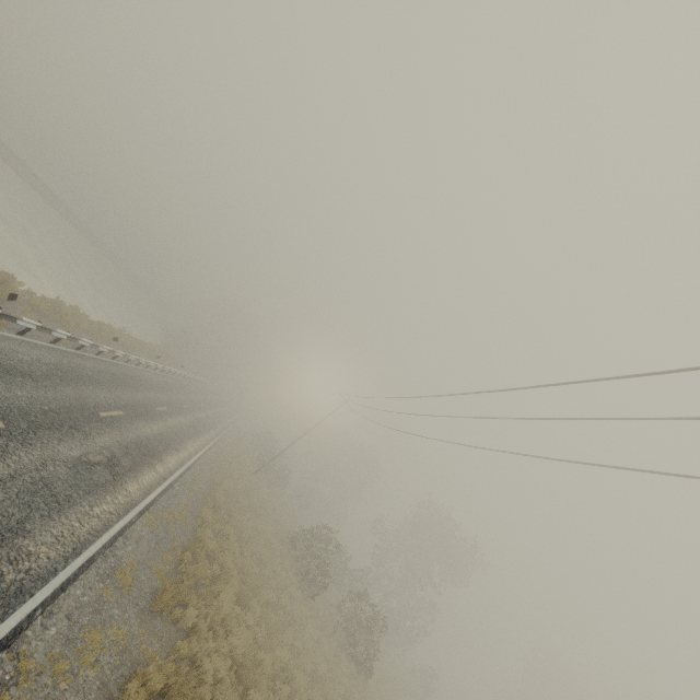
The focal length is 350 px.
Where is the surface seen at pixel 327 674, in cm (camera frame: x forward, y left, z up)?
(1557, 100, -1443)

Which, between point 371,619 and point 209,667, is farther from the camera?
point 371,619

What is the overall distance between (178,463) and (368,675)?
1547cm

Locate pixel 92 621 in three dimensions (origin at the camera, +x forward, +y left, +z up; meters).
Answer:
(7.08, 5.21, -5.50)

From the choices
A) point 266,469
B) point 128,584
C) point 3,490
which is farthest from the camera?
point 266,469

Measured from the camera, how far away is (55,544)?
733 centimetres

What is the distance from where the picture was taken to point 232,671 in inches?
387

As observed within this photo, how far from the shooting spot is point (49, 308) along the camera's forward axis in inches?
657

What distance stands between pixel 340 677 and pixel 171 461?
12906 mm

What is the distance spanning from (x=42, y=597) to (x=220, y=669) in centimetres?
524

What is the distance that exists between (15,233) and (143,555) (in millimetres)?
25744

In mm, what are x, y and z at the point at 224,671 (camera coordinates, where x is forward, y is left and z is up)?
(9172, 3282, -8412)

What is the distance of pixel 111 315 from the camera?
32000 mm

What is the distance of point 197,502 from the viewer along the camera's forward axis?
1669 cm

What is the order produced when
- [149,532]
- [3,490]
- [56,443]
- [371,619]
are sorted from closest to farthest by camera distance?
[3,490], [56,443], [149,532], [371,619]

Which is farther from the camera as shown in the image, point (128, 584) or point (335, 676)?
point (335, 676)

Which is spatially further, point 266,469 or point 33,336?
point 266,469

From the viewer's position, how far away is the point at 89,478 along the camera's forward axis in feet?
32.5
